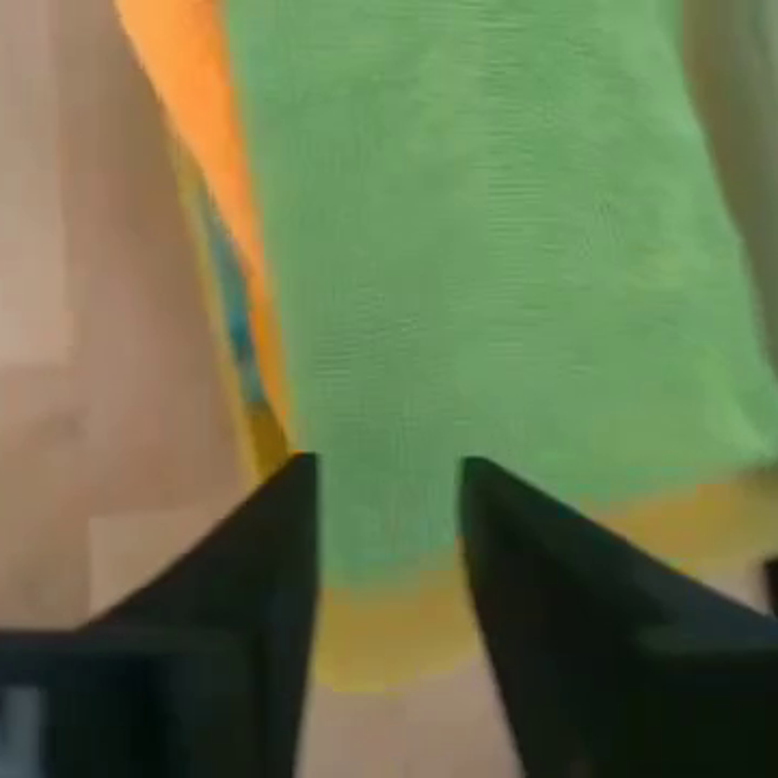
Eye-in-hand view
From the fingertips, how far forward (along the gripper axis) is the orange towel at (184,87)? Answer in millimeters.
80 mm
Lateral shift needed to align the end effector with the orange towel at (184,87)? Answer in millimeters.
Left 39 mm
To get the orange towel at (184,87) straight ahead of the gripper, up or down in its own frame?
Up
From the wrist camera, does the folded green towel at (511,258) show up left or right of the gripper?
Right
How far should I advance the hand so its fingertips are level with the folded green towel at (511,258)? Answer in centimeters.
6.8 cm
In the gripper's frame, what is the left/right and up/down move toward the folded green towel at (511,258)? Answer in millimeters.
Right 37 mm / up 27 mm
